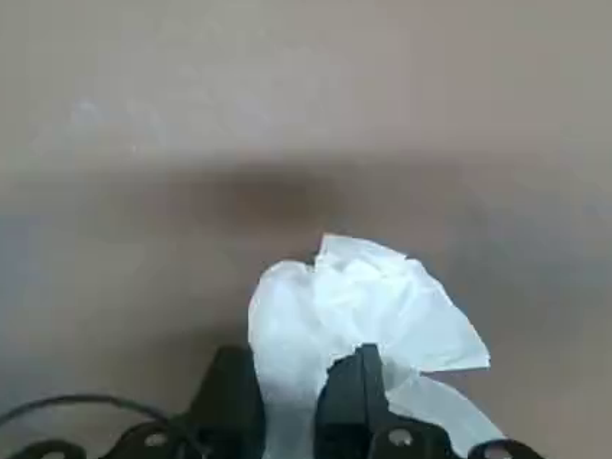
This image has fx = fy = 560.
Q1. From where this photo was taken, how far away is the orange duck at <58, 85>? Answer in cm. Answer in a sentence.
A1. I can't tell, because I don't see any orange duck.

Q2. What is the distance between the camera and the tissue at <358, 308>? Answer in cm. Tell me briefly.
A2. Roughly 15 centimetres from the viewpoint.

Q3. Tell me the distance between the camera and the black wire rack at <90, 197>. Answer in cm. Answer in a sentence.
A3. There isn't a black wire rack in this view.

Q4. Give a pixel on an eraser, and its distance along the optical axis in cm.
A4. No eraser in view, so I can't say.

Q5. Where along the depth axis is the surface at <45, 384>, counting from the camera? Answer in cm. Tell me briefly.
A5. Roughly 22 centimetres.

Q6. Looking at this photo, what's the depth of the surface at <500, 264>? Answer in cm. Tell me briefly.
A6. Around 23 centimetres.

